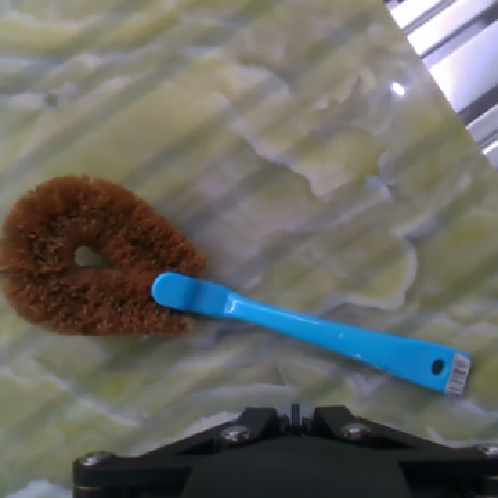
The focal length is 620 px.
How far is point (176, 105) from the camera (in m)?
0.356
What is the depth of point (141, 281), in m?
0.321
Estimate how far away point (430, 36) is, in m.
0.366
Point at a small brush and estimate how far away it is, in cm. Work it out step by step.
Pixel: (429, 364)
Edges: (155, 280), (466, 376)
Size in pixels = sqrt((466 - 155)^2 + (376 - 280)^2) = 325 px
Physical size: about 18.1 cm
Distance = focal length * physical size / size in pixels = 620 * 18.1 / 325 = 34.5 cm
